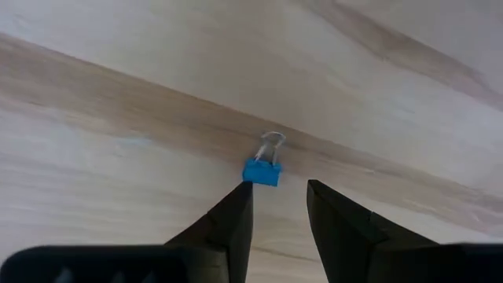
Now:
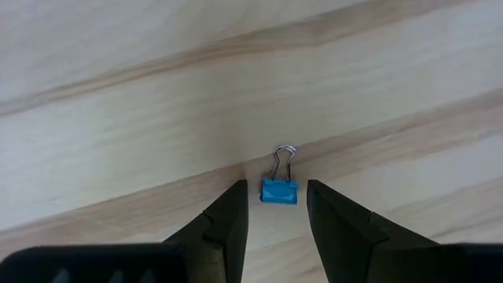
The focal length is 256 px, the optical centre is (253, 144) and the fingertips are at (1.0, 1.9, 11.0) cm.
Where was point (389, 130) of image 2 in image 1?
[373, 165]
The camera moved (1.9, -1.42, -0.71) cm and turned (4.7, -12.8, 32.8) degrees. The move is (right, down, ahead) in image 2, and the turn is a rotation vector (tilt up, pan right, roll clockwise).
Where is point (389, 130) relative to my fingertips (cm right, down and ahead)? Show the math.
Same point in image 1: (373, 165)
Lens distortion: small
Corrected for the turn = (373, 165) rotated by (-4.7, 12.8, -32.8) degrees = (446, 94)
Disparity in x = 446 - 389 = 57 px
Pixels from centre = 446 - 253 = 193 px
Depth = (focal length * move right - pixels from centre * move ahead) / disparity = (256 * 1.9 - 193 * (-0.71)) / 57 = (486.4 - (-137.03)) / 57 = 623.43 / 57 = 10.9 cm
Right of the camera = (x - centre x) * depth / focal length = (389 - 253) * 10.9 / 256 = 5.8 cm
Down from the camera = (y - centre y) * depth / focal length = (130 - 144) * 10.9 / 256 = -0.6 cm
From the fingertips = (right, down, depth) - fingertips = (5.8, -0.6, 10.9) - (1.0, 1.9, 11.0) = (4.8, -2.5, -0.1) cm
Is that point where the fingertips would close? no
